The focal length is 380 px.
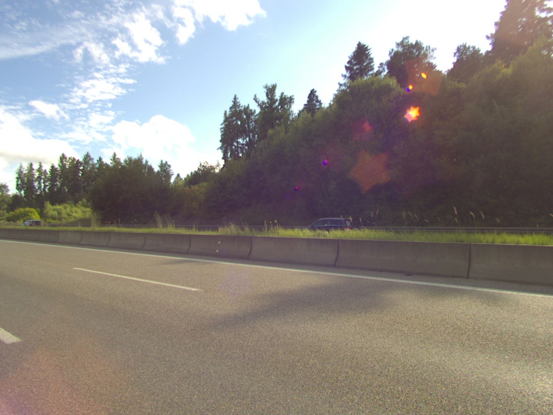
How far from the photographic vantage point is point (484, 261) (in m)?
8.84

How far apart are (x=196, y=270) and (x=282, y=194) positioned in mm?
34895

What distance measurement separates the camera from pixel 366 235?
458 inches

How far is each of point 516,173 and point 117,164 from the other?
2217 inches

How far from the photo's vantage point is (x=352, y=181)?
3472 centimetres

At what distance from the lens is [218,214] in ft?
166

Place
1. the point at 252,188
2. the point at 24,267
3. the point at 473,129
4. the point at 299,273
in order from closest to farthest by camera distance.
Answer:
the point at 299,273, the point at 24,267, the point at 473,129, the point at 252,188

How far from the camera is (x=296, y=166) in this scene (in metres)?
37.6

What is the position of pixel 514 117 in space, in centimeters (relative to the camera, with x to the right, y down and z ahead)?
(1632, -598, 2678)

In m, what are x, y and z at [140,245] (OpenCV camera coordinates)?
(-6.58, 1.79, 17.92)

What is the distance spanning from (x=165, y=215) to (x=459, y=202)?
42862mm

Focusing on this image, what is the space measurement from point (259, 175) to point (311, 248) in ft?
117

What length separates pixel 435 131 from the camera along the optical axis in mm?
30558

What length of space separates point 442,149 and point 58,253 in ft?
95.2

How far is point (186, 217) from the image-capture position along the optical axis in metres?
53.2

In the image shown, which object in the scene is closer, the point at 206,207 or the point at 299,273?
the point at 299,273

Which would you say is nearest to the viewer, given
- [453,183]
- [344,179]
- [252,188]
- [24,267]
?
[24,267]

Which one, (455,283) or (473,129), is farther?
(473,129)

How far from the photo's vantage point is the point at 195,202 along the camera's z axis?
53.4 metres

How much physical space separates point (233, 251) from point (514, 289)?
29.1 feet

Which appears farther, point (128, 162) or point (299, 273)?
point (128, 162)

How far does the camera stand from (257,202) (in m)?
47.0

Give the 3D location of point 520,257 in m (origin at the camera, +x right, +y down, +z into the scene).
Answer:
(5.26, 1.04, 8.38)
